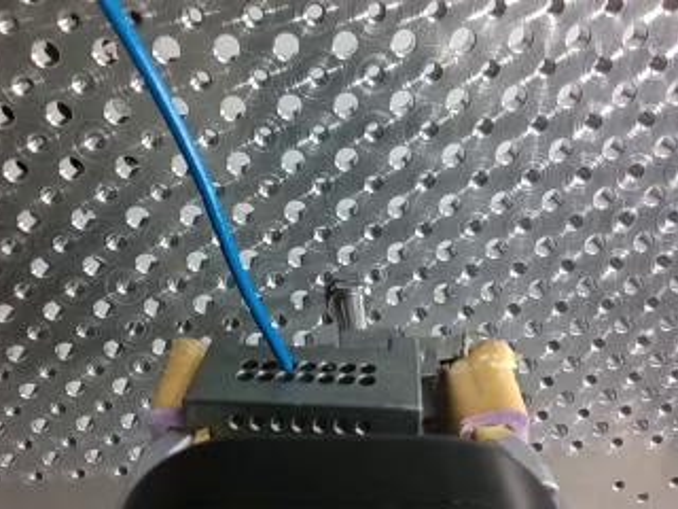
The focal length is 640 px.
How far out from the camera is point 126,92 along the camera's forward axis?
22.1 cm

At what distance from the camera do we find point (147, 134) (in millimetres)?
229

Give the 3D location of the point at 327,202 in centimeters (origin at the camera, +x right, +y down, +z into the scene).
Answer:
(-0.4, -2.0, 24.4)

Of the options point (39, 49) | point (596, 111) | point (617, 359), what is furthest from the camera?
point (617, 359)

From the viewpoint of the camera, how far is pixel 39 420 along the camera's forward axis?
288mm

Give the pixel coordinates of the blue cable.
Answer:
(200, 181)

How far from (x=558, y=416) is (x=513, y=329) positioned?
5.7cm

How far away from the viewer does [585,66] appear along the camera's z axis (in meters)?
0.226

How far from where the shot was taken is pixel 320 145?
0.767ft

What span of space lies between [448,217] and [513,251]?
0.032 m

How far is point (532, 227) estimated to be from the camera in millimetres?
254

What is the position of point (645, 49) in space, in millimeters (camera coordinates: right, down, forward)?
(106, -71, 225)

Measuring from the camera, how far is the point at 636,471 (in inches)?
12.61

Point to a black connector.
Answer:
(306,387)

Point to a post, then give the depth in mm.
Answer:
(348, 304), 255 mm

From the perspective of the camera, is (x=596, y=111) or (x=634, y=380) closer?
(x=596, y=111)

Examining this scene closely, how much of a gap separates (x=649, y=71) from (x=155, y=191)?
183 millimetres

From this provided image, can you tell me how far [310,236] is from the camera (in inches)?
9.86

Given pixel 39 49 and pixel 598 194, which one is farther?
pixel 598 194

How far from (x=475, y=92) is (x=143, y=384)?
183mm
